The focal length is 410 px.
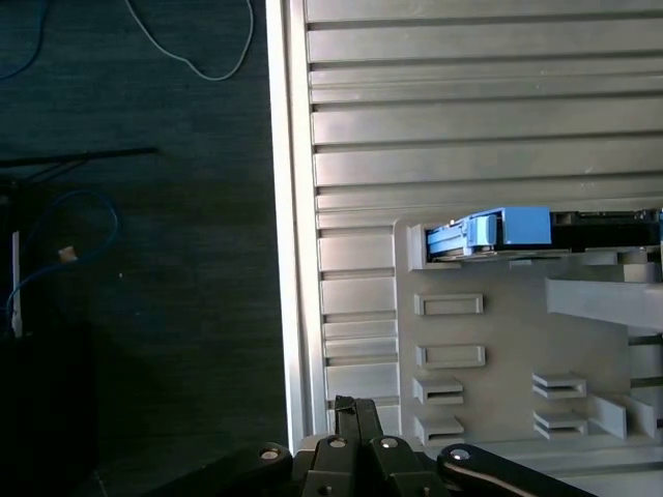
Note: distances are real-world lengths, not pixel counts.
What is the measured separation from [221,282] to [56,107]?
73.4cm

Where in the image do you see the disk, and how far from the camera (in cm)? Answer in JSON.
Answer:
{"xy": [497, 231], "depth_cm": 23.0}

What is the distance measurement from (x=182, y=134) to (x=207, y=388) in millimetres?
768

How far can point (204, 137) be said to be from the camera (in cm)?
123.6

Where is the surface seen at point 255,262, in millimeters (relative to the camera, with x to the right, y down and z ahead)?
(-228, 26, 1226)

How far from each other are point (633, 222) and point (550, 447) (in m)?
0.252

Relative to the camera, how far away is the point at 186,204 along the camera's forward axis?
4.024 ft

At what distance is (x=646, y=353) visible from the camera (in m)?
0.387

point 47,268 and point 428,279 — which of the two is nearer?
point 428,279

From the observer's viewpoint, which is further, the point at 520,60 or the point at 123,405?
the point at 123,405

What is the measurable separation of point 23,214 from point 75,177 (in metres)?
0.187

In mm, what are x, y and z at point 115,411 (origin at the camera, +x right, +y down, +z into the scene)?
(-640, 467, 1200)

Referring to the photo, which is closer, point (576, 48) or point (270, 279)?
point (576, 48)

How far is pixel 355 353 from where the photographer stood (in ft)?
1.252

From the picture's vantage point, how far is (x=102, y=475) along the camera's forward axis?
3.930 feet

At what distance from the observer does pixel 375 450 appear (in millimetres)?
107

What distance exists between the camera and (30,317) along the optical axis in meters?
1.194

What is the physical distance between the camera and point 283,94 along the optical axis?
38.6 centimetres

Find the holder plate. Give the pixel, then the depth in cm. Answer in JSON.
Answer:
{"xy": [497, 353], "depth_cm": 37.6}
